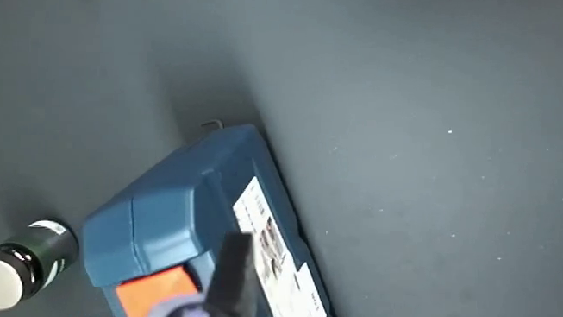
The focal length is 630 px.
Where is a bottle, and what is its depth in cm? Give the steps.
Pixel: (21, 266)
Edges: (6, 239), (41, 289)
Size in pixels = √((41 − 6)² + (289 − 239)²) = 61 px
Actual size ≈ 6.4 cm
Depth = focal length × actual size ÷ size in pixels = 630 × 6.4 ÷ 61 = 66.1 cm
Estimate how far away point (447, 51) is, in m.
0.64
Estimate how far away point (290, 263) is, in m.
0.63
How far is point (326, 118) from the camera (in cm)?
67.2
